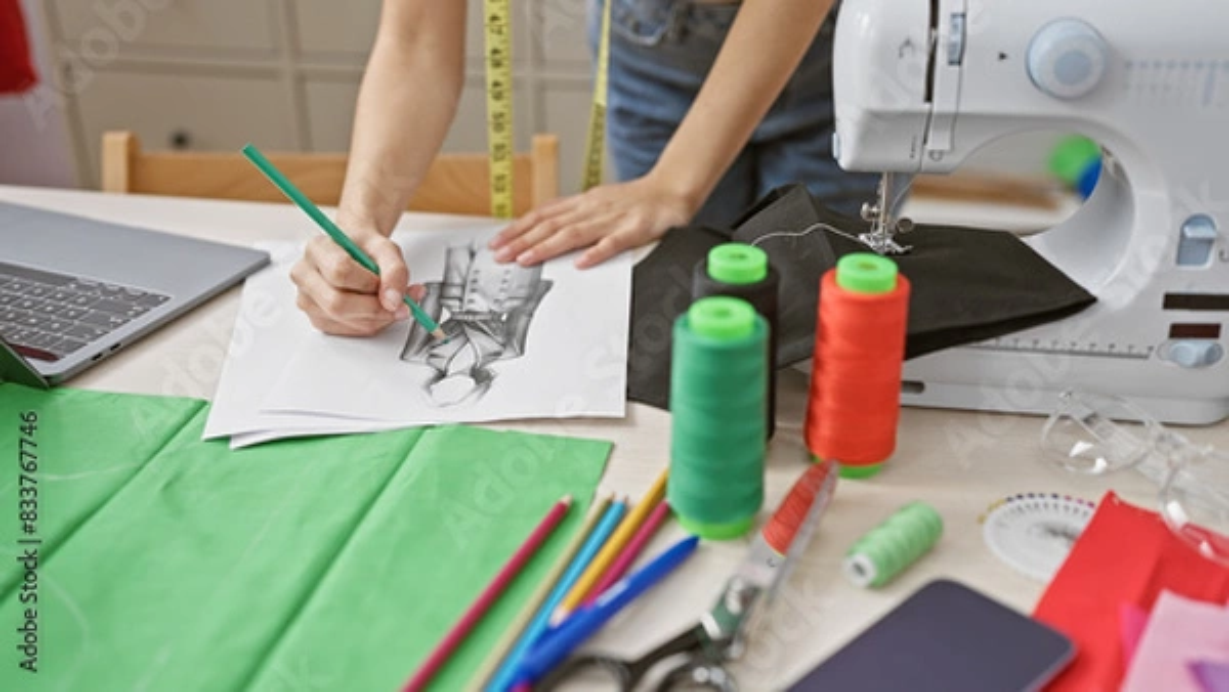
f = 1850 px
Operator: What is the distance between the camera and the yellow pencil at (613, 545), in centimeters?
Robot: About 92.4 cm from the camera.
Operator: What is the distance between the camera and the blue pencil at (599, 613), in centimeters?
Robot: About 87.1 cm from the camera.
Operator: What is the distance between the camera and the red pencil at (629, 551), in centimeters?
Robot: About 92.4 cm from the camera.
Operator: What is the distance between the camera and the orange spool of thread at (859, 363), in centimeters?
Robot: About 96.2 cm from the camera.
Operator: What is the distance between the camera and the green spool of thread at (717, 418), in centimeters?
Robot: About 90.7 cm from the camera.
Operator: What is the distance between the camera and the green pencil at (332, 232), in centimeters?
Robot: About 112.1 cm from the camera.
